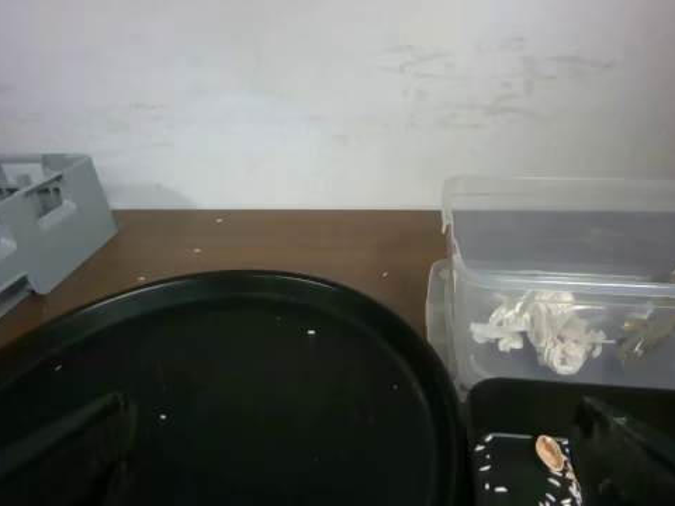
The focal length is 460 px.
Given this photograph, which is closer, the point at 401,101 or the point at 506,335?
the point at 506,335

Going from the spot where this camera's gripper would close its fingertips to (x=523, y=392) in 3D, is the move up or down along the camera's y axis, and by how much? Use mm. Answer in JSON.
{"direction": "down", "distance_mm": 53}

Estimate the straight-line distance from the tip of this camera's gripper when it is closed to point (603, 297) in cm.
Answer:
22.2

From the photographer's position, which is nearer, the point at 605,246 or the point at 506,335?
the point at 506,335

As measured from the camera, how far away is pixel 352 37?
0.537 metres

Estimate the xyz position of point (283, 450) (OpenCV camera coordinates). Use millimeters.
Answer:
(-34, 125, 290)

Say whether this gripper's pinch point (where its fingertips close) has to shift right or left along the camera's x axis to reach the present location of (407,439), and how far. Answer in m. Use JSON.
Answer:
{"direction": "right", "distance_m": 0.042}

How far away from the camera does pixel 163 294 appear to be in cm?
43.6

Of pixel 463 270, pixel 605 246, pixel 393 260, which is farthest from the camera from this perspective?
pixel 393 260

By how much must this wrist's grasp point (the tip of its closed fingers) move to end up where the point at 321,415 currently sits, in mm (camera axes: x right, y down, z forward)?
(-13, 76, 217)

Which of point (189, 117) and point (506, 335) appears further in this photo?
point (189, 117)

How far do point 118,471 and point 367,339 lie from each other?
0.290m

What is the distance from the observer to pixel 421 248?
21.06 inches

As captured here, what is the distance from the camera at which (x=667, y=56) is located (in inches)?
20.04

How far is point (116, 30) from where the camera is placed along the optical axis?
1.829 ft

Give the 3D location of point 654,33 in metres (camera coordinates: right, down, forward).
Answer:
(0.358, -0.248, 0.498)

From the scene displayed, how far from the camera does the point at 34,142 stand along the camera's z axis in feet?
2.094

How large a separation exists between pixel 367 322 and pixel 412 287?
9.8 cm

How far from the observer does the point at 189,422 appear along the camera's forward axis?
0.315 metres

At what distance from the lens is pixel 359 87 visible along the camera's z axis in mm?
564

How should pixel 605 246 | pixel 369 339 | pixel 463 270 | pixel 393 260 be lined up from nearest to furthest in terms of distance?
pixel 463 270
pixel 369 339
pixel 605 246
pixel 393 260

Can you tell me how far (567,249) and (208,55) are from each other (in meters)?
0.467

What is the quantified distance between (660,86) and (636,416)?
0.438 metres

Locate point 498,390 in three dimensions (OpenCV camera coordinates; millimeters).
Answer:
(100, 85, 281)

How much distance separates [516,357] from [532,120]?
1.222 feet

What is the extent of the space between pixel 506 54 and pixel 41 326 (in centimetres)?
55.6

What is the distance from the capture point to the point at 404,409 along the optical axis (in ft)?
1.012
